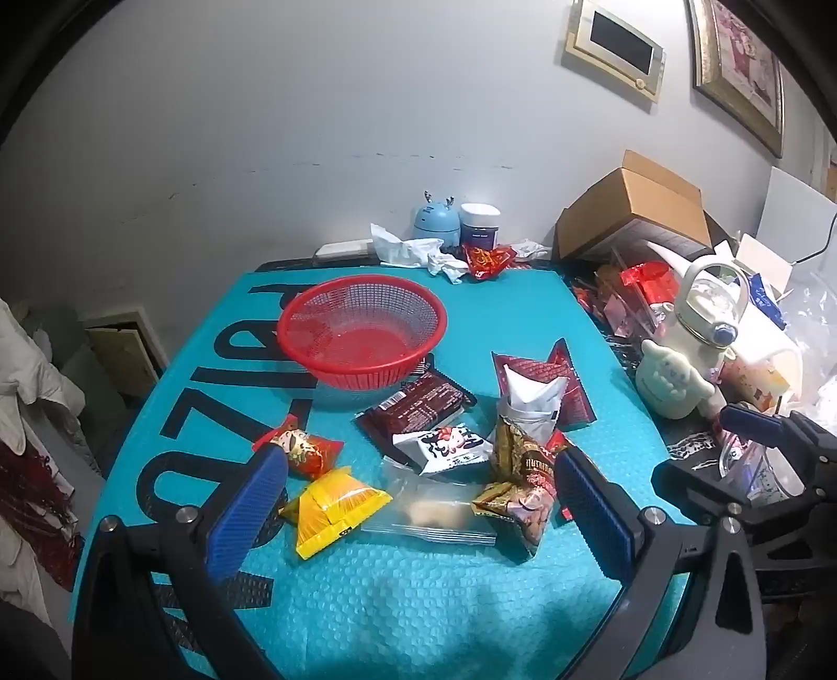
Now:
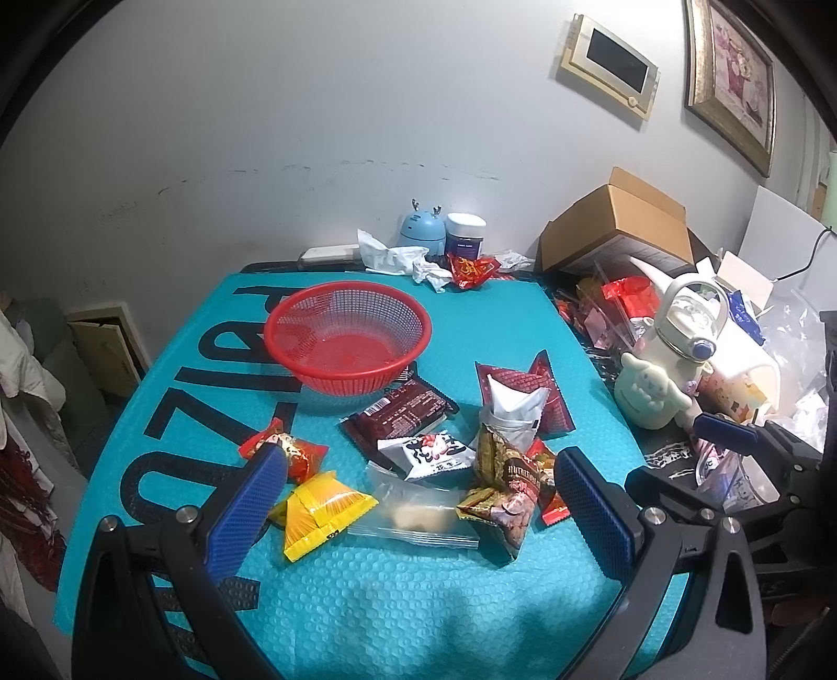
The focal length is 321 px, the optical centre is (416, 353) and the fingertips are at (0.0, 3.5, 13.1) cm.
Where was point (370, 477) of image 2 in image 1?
[386, 472]
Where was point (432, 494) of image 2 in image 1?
[448, 489]
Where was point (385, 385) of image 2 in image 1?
[401, 378]
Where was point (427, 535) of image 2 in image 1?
[442, 532]
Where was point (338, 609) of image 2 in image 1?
[351, 607]
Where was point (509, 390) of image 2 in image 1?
[527, 380]
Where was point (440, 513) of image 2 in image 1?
[455, 509]
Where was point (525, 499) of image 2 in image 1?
[543, 493]
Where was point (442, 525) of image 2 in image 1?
[457, 521]
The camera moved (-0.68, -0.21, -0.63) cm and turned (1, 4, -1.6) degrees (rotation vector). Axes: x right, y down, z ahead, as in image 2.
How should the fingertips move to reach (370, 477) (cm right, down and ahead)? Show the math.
In image 1: (386, 472)
Lens distortion: too large to triangulate
Estimated depth ~ 23.9 cm
Right of the camera ~ -3.6 cm
Down from the camera ~ 9.8 cm
From the fingertips = (right, down, depth) - fingertips = (-3.6, 9.8, 23.9) - (0.0, 3.5, 13.1) = (-3.6, 6.3, 10.8) cm
Would the fingertips close on that exact spot? no
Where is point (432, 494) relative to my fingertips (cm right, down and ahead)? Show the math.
In image 1: (448, 489)
Lens distortion: small
Corrected for the turn = (448, 489) rotated by (-1, -4, 1.6) degrees = (422, 496)
Disparity in x = 422 - 432 = -10 px
Pixels from centre = 422 - 416 = 6 px
Depth = (focal length * move right - pixels from centre * move ahead) / disparity = (321 * (-0.68) - 6 * (-0.63)) / (-10) = (-218.28 - (-3.78)) / (-10) = -214.5 / (-10) = 21.4 cm
Right of the camera ~ 1.2 cm
Down from the camera ~ 10.1 cm
From the fingertips = (right, down, depth) - fingertips = (1.2, 10.1, 21.4) - (0.0, 3.5, 13.1) = (1.2, 6.6, 8.3) cm
Would the fingertips close on that exact spot? no
